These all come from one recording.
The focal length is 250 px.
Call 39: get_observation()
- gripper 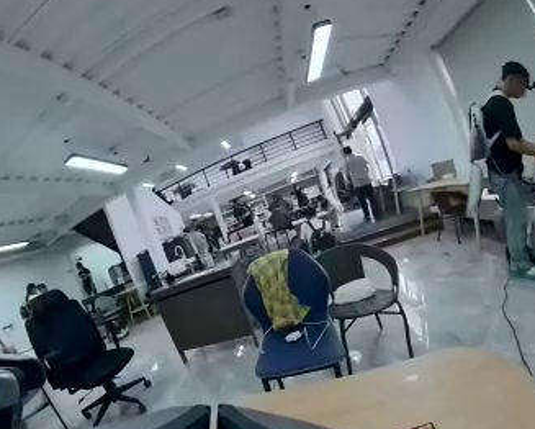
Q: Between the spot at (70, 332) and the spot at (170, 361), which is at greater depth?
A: The spot at (170, 361).
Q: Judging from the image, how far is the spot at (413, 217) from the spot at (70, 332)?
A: 4.79 meters.
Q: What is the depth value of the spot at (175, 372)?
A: 1.78 meters.
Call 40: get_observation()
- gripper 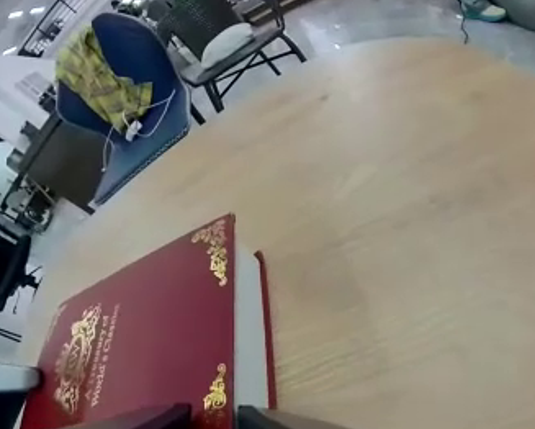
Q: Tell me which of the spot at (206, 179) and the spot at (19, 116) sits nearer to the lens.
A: The spot at (206, 179).
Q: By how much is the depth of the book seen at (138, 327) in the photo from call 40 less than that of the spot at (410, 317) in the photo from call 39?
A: 1.56 meters.
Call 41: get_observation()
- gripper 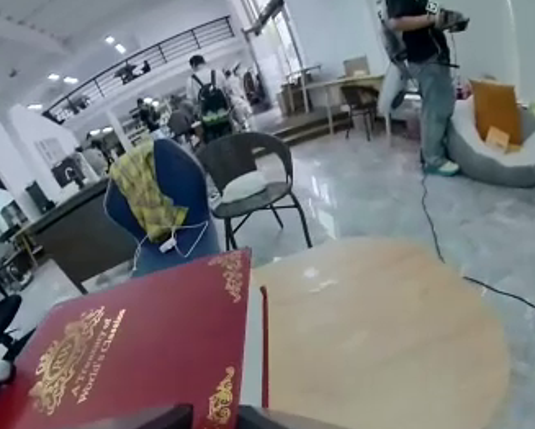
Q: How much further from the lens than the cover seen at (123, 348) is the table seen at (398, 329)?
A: 0.25 meters.
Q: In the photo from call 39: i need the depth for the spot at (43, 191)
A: 2.96 meters.
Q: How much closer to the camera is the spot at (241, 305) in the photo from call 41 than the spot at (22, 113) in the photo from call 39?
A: 1.62 meters.
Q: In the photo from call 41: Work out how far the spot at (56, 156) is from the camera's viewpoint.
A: 3.89 meters.
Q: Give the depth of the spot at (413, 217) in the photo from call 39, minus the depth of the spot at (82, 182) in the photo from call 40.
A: 2.46 meters.
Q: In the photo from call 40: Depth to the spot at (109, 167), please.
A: 0.75 meters.
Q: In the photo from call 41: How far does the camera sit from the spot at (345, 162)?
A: 2.54 meters.
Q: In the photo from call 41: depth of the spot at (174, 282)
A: 0.15 meters.
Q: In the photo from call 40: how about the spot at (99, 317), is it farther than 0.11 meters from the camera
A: Yes.
